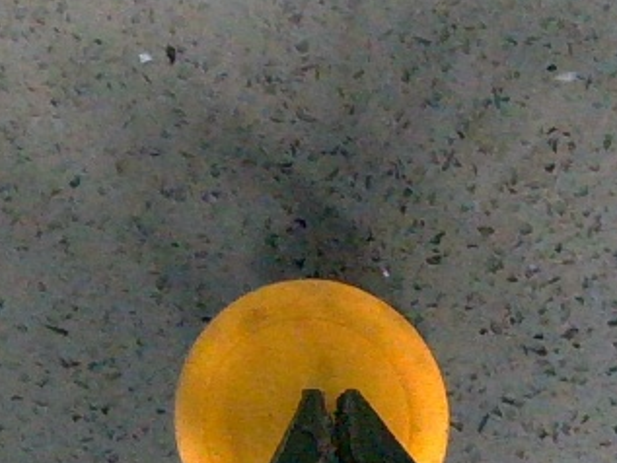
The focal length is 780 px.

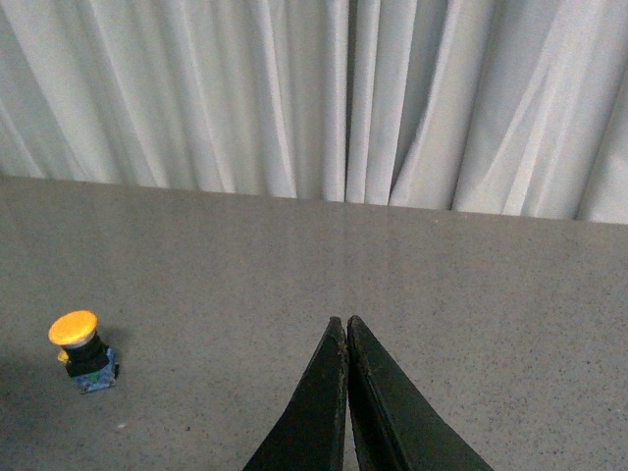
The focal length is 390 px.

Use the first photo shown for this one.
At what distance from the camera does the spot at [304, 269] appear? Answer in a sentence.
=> Seen from the camera, the spot at [304, 269] lies at a depth of 16.7 centimetres.
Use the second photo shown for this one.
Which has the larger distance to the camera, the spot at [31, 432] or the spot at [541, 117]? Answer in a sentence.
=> Comparing the spot at [31, 432] with the spot at [541, 117], the object at greater depth is the spot at [541, 117].
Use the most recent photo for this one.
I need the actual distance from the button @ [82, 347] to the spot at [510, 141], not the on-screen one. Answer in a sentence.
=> Measured point to point, the button @ [82, 347] and the spot at [510, 141] are 55.7 centimetres apart.
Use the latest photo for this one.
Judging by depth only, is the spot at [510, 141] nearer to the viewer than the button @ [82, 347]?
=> Nope.
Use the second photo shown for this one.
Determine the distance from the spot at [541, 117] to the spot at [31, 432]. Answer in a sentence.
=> The Euclidean distance from the spot at [541, 117] to the spot at [31, 432] measures 65.3 centimetres.
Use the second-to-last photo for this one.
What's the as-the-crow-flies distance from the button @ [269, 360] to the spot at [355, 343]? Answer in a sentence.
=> The direct distance between the button @ [269, 360] and the spot at [355, 343] works out to 1.1 centimetres.
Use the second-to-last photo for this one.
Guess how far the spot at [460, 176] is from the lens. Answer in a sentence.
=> The photo places the spot at [460, 176] at a depth of 16.7 centimetres.
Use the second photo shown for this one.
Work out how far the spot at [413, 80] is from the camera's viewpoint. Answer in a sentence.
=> The spot at [413, 80] has a depth from the camera of 53.3 centimetres.
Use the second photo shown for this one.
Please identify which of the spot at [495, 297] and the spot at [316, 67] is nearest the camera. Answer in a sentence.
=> Between the spot at [495, 297] and the spot at [316, 67], the lens is nearest to the spot at [495, 297].
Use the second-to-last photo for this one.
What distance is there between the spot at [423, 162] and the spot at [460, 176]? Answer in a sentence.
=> From the spot at [423, 162] to the spot at [460, 176] it is 0.8 centimetres.
